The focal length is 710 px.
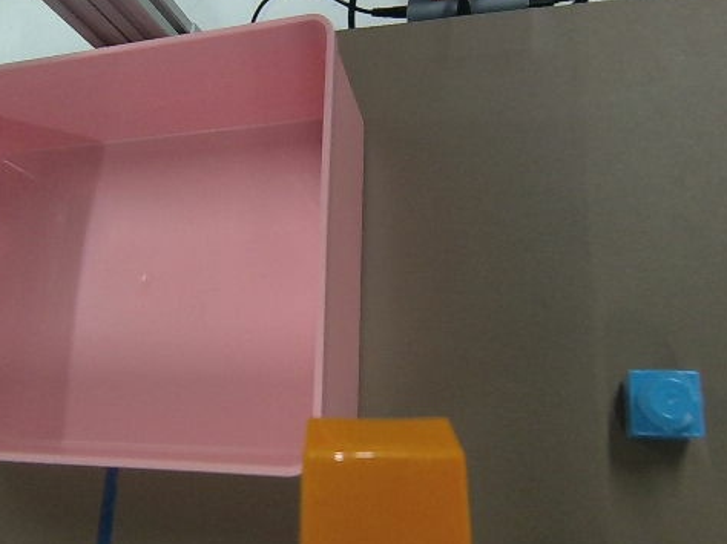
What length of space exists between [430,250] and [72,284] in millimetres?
256

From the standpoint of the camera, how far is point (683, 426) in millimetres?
334

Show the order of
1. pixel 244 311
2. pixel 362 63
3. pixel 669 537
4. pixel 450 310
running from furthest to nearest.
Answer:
pixel 362 63 > pixel 244 311 > pixel 450 310 > pixel 669 537

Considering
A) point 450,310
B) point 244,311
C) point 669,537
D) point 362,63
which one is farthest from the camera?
point 362,63

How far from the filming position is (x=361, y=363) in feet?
1.41

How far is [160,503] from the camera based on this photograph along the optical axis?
440 millimetres

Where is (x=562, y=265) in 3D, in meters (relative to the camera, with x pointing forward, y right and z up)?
(0.417, 0.114, 0.004)

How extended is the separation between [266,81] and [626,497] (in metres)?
0.31

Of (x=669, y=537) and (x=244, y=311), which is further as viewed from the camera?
(x=244, y=311)

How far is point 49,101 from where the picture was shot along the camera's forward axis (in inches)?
18.58

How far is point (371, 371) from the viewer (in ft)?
1.40

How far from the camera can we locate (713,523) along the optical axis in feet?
1.20

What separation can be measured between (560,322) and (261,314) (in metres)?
0.18

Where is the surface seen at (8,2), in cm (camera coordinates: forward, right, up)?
(74.7, -38.5, 29.3)

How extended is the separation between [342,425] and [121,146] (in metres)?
0.43

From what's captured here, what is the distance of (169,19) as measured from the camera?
1.543 feet

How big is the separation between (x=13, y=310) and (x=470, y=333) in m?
0.33

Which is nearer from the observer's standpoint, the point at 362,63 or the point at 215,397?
the point at 215,397

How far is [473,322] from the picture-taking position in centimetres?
42.0

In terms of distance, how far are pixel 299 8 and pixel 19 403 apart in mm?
411

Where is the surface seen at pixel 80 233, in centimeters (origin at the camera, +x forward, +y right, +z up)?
(50.7, -20.7, 2.8)

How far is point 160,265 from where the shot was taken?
0.48 metres

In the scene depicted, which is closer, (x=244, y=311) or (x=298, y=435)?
(x=298, y=435)
